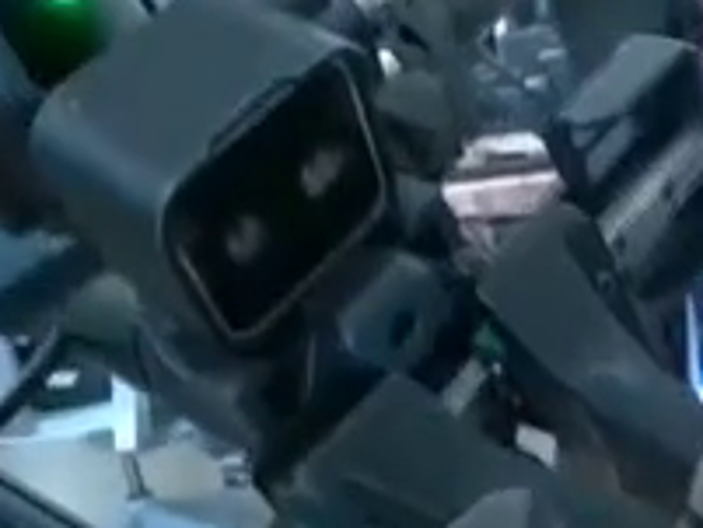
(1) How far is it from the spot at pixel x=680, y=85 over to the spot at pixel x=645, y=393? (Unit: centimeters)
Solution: Looks like 8.0cm.
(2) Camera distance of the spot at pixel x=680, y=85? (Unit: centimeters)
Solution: That's 24.0cm.
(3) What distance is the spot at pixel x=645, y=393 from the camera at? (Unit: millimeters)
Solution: It's about 192mm away.
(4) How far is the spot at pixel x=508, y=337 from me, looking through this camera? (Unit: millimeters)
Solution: Approximately 208mm.
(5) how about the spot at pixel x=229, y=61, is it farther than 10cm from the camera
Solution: yes
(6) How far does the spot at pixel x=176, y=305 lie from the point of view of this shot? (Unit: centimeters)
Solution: It's roughly 20.7cm from the lens.
